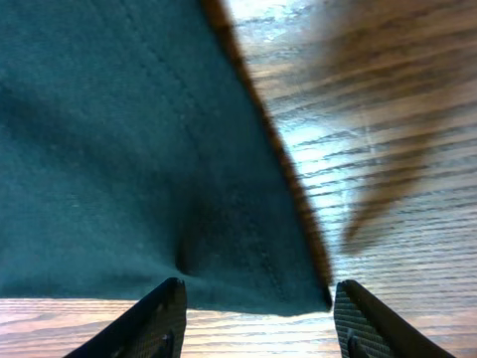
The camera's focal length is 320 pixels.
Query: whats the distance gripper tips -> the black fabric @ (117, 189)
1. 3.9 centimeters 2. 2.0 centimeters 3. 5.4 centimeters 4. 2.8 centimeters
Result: 3
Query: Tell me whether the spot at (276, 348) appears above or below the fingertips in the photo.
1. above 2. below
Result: 2
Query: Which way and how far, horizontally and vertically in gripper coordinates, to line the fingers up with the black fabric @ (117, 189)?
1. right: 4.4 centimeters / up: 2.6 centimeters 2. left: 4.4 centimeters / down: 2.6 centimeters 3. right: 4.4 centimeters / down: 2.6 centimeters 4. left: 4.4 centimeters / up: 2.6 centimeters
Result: 4
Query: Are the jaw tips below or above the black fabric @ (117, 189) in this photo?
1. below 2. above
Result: 1
